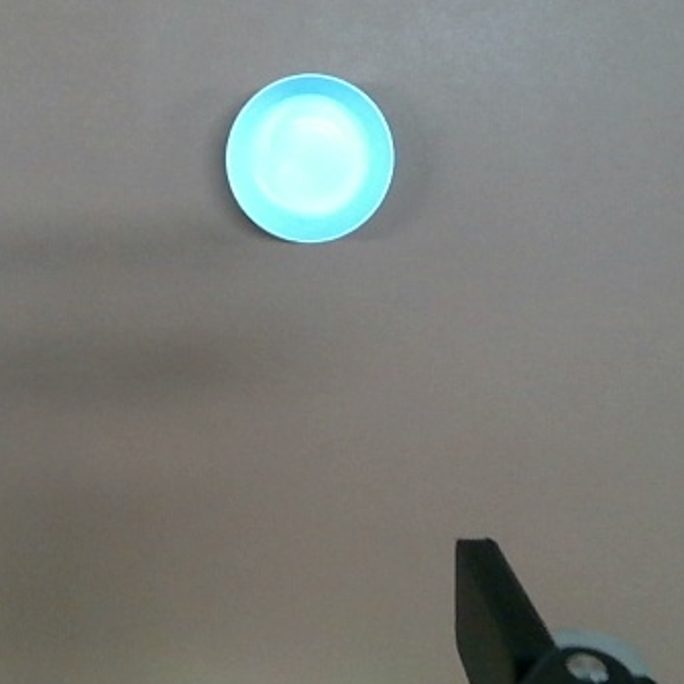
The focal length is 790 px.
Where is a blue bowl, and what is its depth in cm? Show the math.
Location: (308, 151)
Endpoints: (226, 157), (393, 157)
Size in the image = 393 - 226 = 167 px
True size ≈ 12.2 cm
Distance from the camera = focal length × true size / size in the image = 790 × 12.2 / 167 = 57.7 cm
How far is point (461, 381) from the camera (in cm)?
63.1
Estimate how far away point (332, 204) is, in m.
0.60
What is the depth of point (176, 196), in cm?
61.2
